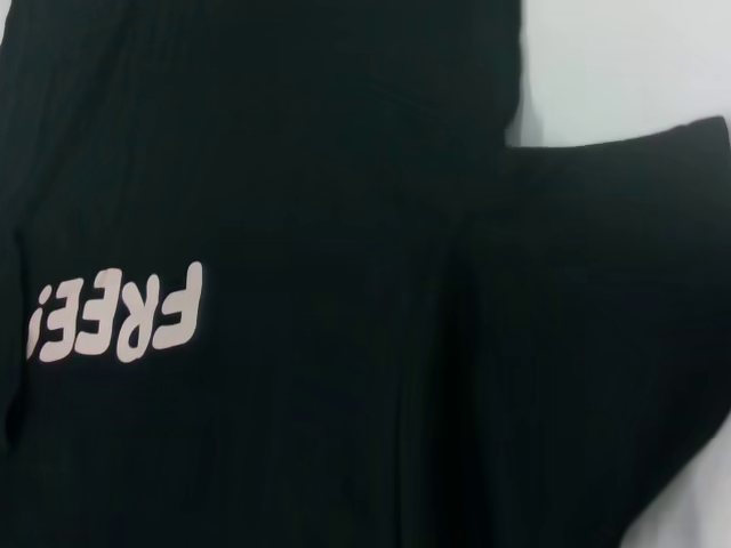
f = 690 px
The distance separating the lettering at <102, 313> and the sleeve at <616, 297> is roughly 30.9cm.
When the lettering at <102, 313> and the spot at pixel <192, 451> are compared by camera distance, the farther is the lettering at <102, 313>.
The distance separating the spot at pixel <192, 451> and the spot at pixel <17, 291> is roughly 22.9cm.
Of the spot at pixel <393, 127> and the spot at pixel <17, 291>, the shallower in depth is the spot at pixel <393, 127>.
